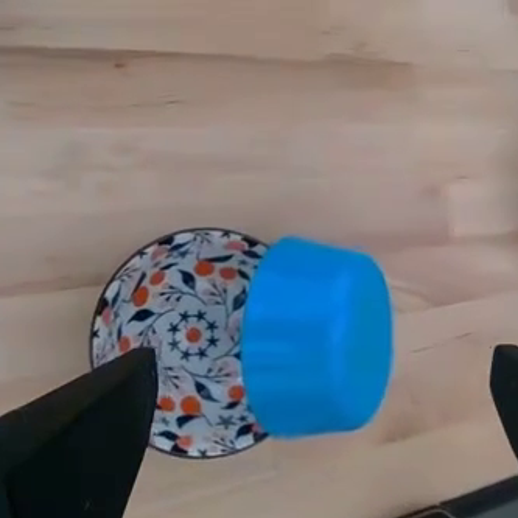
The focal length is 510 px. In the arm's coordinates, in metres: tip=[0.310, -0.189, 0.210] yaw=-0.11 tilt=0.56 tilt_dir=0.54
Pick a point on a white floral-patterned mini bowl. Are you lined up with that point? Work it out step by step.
White floral-patterned mini bowl: at (171, 305)
Where the gripper would land: (149, 311)
Error right in the picture ≈ 0.014 m
Error up in the picture ≈ 0.004 m
Picture right, in the arm's axes = (cos(yaw), sin(yaw)) = (cos(-0.11), sin(-0.11)) = (0.994, -0.110)
Picture up, in the arm's axes = (-sin(yaw), cos(yaw)) = (0.110, 0.994)
Move = error right × picture right + error up × picture up = 0.014 × (0.994, -0.110) + 0.004 × (0.110, 0.994) = (0.014, 0.002) m
Target = tip + move = (0.310, -0.189) + (0.014, 0.002) = (0.324, -0.187) m
Distance to move = √(0.014² + 0.002²) = 0.014 m
Lined up (within 0.02 m)? 0.014 < 0.02, so yes
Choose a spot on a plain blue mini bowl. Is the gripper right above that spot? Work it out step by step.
Plain blue mini bowl: at (316, 321)
Where the gripper would land: (149, 311)
Error right in the picture ≈ 0.063 m
Error up in the picture ≈ -0.001 m
Picture right, in the arm's axes = (cos(yaw), sin(yaw)) = (cos(-0.11), sin(-0.11)) = (0.994, -0.110)
Picture up, in the arm's axes = (-sin(yaw), cos(yaw)) = (0.110, 0.994)
Move = error right × picture right + error up × picture up = 0.063 × (0.994, -0.110) + (-0.001) × (0.110, 0.994) = (0.063, -0.008) m
Target = tip + move = (0.310, -0.189) + (0.063, -0.008) = (0.373, -0.197) m
Distance to move = √(0.063² + (-0.008)²) = 0.064 m
Lined up (within 0.02 m)? 0.064 ≥ 0.02, so no
